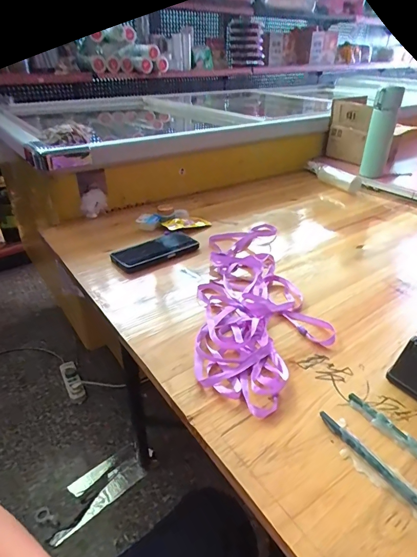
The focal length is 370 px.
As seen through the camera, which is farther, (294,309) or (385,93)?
(385,93)

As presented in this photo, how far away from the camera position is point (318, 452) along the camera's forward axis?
1.183ft

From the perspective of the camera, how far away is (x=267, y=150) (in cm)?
125.2

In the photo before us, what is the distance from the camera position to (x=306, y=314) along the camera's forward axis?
55.2 cm

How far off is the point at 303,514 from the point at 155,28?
2.336 m

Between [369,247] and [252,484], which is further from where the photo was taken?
[369,247]

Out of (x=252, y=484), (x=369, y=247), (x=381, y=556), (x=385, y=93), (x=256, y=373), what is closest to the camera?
(x=381, y=556)

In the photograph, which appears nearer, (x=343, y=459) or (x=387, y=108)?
(x=343, y=459)

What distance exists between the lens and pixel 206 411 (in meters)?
0.402

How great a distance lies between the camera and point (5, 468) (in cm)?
112.8

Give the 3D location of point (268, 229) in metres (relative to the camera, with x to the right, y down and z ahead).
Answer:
(0.131, -0.109, 0.807)

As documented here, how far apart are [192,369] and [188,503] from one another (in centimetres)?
29.2

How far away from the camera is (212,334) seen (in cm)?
49.3

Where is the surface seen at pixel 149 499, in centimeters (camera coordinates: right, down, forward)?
(-16.6, 62.5, 104.0)

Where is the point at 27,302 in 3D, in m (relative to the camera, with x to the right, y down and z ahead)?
(-1.072, 0.141, 2.173)

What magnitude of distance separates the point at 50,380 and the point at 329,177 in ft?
4.130

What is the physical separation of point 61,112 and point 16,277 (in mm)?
1002

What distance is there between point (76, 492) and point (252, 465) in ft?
3.060

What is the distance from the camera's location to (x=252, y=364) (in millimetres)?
448

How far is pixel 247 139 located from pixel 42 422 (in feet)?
3.897

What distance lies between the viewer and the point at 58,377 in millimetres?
1449

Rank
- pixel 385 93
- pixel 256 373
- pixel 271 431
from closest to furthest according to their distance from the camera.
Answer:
pixel 271 431 < pixel 256 373 < pixel 385 93

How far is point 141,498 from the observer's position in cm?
104.0
